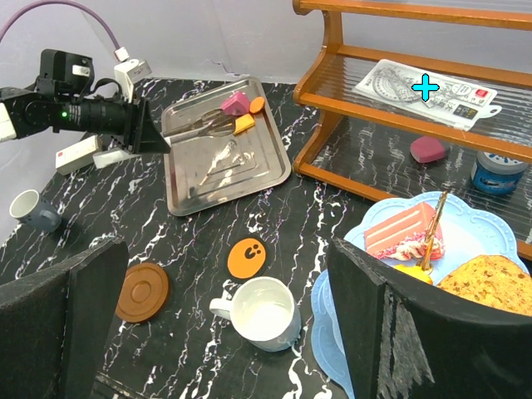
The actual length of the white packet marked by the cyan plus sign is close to 19 cm.
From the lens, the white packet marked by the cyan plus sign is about 52 cm away.
